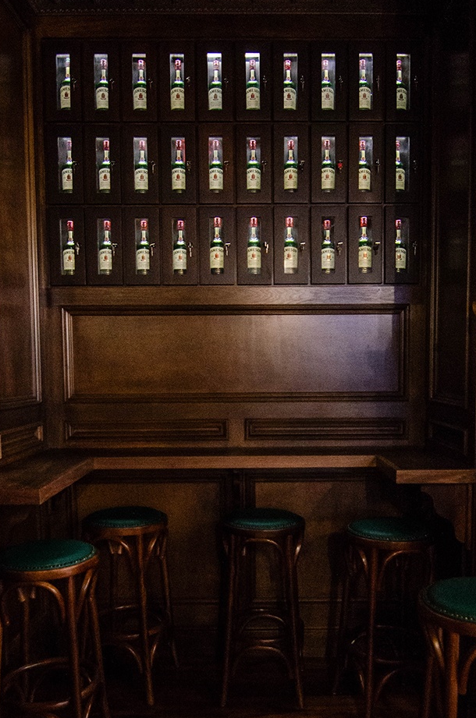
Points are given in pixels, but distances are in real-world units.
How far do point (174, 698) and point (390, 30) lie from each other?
128 inches

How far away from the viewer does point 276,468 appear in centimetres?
326

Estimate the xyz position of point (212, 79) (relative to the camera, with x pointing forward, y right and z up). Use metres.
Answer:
(3.34, -0.13, 1.40)

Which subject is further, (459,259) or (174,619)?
(174,619)

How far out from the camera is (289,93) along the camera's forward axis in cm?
331

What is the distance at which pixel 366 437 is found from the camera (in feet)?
11.2

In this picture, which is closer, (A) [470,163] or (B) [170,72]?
(A) [470,163]

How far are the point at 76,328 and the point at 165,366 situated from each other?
1.60 feet

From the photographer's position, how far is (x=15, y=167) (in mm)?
3161

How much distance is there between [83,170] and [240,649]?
237 cm

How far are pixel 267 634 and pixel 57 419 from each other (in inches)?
57.3

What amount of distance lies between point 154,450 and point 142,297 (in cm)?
76

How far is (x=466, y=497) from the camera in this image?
2.74 metres

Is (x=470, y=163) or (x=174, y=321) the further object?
(x=174, y=321)

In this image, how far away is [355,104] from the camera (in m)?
3.32

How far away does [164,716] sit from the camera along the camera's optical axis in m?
2.79

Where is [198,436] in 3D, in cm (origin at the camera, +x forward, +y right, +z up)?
(342, -20, -39)

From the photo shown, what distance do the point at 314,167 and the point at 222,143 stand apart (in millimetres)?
475

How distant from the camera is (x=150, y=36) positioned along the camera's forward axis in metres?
3.32

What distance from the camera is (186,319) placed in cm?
342

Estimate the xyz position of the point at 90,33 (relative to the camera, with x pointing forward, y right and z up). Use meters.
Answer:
(3.33, -0.74, 1.62)
